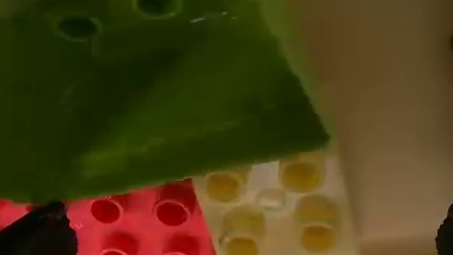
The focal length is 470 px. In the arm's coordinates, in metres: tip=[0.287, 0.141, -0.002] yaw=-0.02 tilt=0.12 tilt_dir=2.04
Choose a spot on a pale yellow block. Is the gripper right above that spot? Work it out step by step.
Pale yellow block: pixel (276, 216)
Spot straight below the gripper: (256, 202)
Offset right in the image ≈ 0.004 m
Offset up in the image ≈ -0.004 m
Image right, in the arm's axes = (cos(yaw), sin(yaw)) = (cos(-0.02), sin(-0.02)) = (1.000, -0.020)
Image up, in the arm's axes = (-sin(yaw), cos(yaw)) = (0.020, 1.000)
Move = offset right × image right + offset up × image up = 0.004 × (1.000, -0.020) + (-0.004) × (0.020, 1.000) = (0.004, -0.004) m
Target = tip + move = (0.287, 0.141) + (0.004, -0.004) = (0.291, 0.137) m
Length of the move = √(0.004² + (-0.004)²) = 0.006 m
Lined up (within 0.02 m)? 0.006 < 0.02, so yes
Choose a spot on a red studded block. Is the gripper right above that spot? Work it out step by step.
Red studded block: pixel (136, 224)
Spot straight below the gripper: (256, 202)
Offset right in the image ≈ -0.031 m
Offset up in the image ≈ -0.013 m
Image right, in the arm's axes = (cos(yaw), sin(yaw)) = (cos(-0.02), sin(-0.02)) = (1.000, -0.020)
Image up, in the arm's axes = (-sin(yaw), cos(yaw)) = (0.020, 1.000)
Move = offset right × image right + offset up × image up = -0.031 × (1.000, -0.020) + (-0.013) × (0.020, 1.000) = (-0.031, -0.012) m
Target = tip + move = (0.287, 0.141) + (-0.031, -0.012) = (0.256, 0.129) m
Length of the move = √((-0.031)² + (-0.012)²) = 0.033 m
Lined up (within 0.02 m)? 0.033 ≥ 0.02, so no
